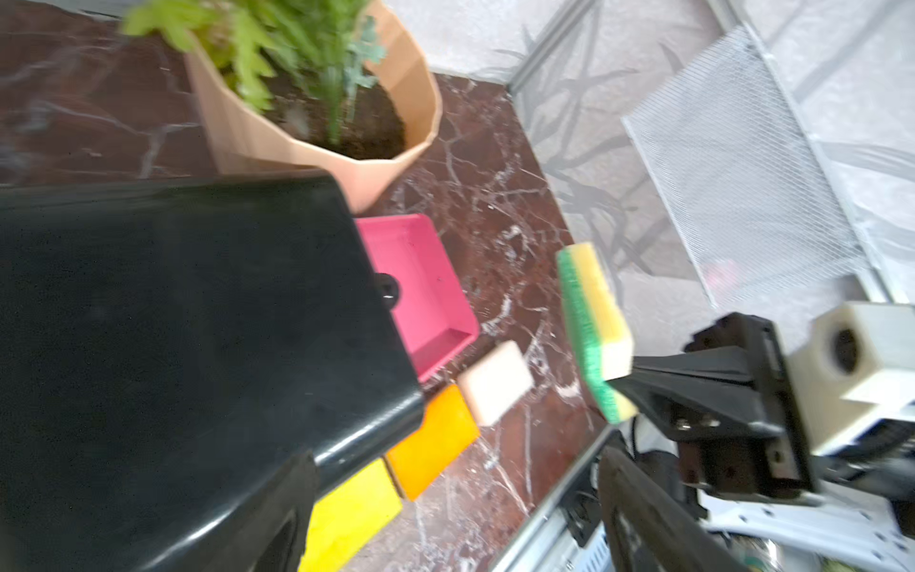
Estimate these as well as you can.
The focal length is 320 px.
gap fingertips the pink drawer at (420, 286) = 34.5 centimetres
the sponge fingertip range = 11.1 centimetres
